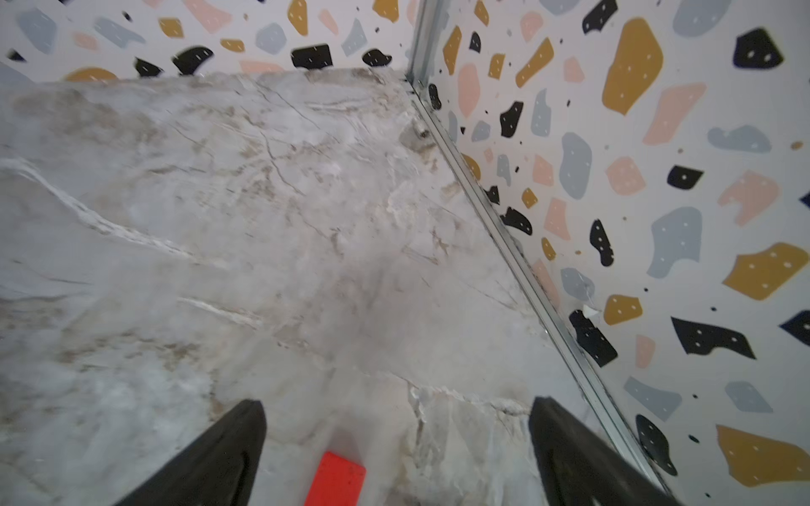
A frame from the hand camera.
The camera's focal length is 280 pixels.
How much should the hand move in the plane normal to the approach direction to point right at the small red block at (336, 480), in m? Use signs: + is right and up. -0.038, -0.103
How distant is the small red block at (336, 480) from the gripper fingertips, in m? 0.115
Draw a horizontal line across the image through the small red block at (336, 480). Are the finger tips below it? no
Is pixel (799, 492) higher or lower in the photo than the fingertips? lower
